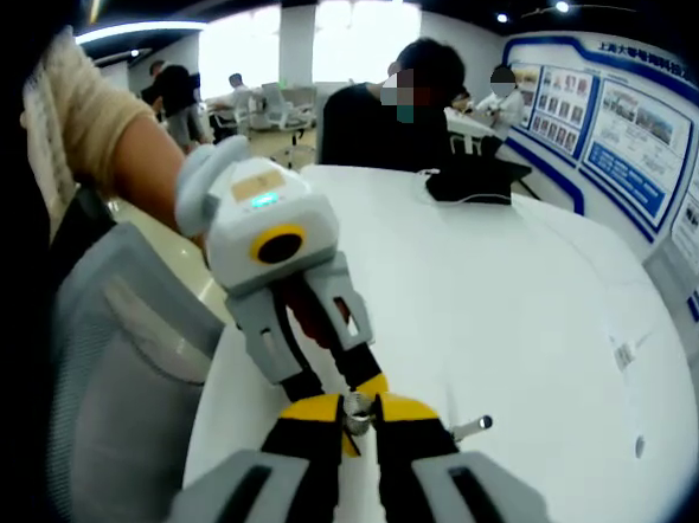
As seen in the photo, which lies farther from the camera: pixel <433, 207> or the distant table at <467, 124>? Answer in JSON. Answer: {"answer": "distant table at <467, 124>"}
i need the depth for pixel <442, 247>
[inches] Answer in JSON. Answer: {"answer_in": 14.7}
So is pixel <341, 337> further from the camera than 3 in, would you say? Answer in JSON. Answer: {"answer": true}
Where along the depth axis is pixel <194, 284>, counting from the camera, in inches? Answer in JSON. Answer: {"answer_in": 52.6}
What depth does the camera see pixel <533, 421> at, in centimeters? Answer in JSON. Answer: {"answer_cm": 16.8}
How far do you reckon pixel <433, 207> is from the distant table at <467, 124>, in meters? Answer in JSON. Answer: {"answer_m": 1.712}
